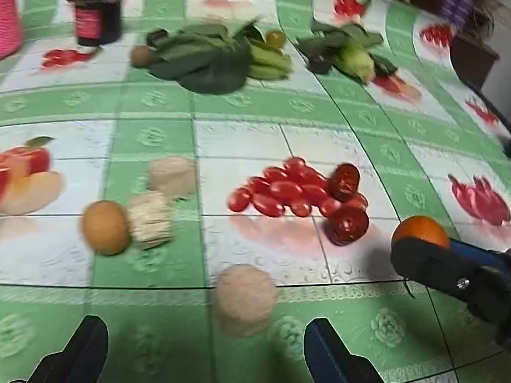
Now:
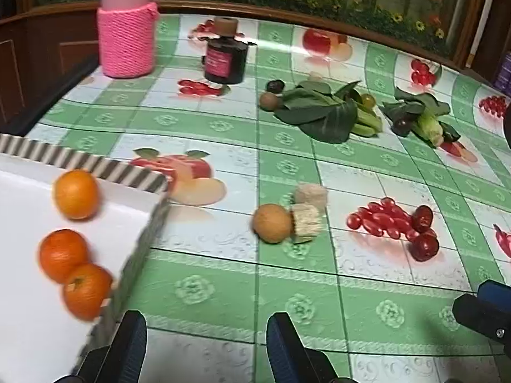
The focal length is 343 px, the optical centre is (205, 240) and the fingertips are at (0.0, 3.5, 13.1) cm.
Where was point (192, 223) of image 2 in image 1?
[16, 240]
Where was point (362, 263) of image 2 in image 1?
[248, 263]
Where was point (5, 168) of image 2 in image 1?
out of view
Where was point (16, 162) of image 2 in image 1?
out of view
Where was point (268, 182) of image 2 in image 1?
[122, 162]
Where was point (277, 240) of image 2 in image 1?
[115, 250]
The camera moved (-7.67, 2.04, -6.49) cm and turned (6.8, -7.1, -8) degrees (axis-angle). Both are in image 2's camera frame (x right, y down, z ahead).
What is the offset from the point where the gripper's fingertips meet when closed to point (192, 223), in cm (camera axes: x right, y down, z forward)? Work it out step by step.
Match in image 1: (16, 240)
Lens distortion: too large to triangulate
Depth by eye ≈ 25.1 cm
Right of the camera = (x − centre x) × depth ÷ focal length = (192 − 205) × 25.1 ÷ 343 = -1.0 cm
Down from the camera = (y − centre y) × depth ÷ focal length = (223 − 240) × 25.1 ÷ 343 = -1.2 cm
From the fingertips = (right, down, depth) − fingertips = (-1.0, -1.2, 25.1) − (0.0, 3.5, 13.1) = (-1.0, -4.7, 12.0) cm
Would closing now pinch that exact spot? no
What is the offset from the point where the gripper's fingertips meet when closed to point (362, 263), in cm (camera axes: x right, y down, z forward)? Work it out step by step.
Match in image 1: (248, 263)
Lens distortion: too large to triangulate
Depth by eye ≈ 23.8 cm
Right of the camera ≈ 11.8 cm
Down from the camera ≈ 1.7 cm
From the fingertips = (right, down, depth) − fingertips = (11.8, 1.7, 23.8) − (0.0, 3.5, 13.1) = (11.8, -1.8, 10.7) cm
Would closing now pinch that exact spot? no
